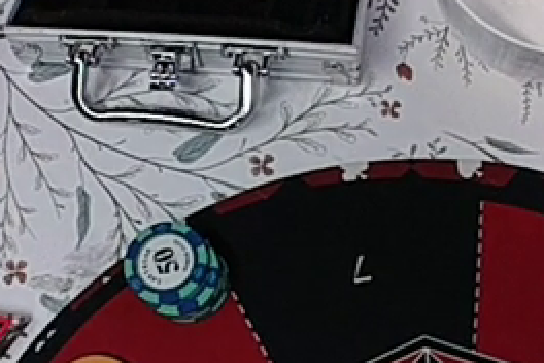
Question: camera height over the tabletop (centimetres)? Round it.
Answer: 32 centimetres.

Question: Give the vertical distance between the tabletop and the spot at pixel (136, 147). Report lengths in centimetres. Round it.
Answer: 0 centimetres.

